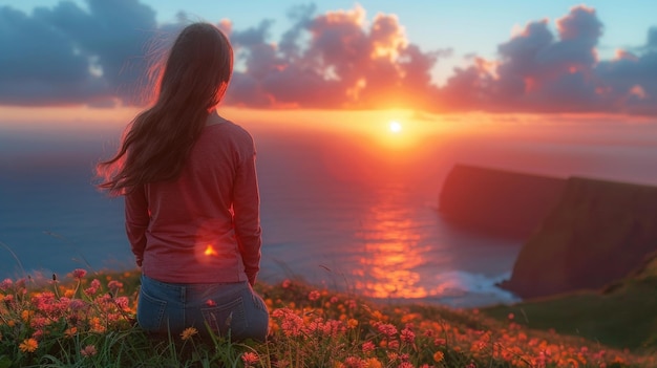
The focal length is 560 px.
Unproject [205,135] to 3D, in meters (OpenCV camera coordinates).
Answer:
(-0.83, -0.33, 3.79)

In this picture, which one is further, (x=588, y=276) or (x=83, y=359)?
(x=588, y=276)

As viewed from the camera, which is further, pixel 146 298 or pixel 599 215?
pixel 599 215

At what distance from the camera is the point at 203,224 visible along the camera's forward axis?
3.86 meters

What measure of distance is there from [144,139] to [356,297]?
6.78 meters

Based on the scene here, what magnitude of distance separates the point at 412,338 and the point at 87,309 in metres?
2.65

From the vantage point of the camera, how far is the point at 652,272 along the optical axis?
27625mm

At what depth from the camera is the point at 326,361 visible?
14.5 ft

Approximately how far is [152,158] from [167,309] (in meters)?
1.08

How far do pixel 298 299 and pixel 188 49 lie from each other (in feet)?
24.5

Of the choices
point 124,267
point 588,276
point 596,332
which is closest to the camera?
point 124,267

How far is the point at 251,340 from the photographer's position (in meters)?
4.38

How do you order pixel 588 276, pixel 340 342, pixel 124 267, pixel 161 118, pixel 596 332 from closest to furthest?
1. pixel 161 118
2. pixel 340 342
3. pixel 124 267
4. pixel 596 332
5. pixel 588 276

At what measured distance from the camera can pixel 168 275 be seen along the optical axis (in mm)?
3824

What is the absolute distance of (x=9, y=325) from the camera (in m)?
4.57

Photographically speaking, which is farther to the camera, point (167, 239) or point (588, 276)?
point (588, 276)

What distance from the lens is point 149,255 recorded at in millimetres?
3988

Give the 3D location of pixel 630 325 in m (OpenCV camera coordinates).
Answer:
(11.00, 5.16, 20.45)

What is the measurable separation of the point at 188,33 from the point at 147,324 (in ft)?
6.88

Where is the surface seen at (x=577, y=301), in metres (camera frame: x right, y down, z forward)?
(11.75, 5.54, 26.45)

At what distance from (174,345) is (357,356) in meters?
1.40

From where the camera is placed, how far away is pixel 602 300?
83.8 ft

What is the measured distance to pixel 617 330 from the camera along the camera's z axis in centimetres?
2034
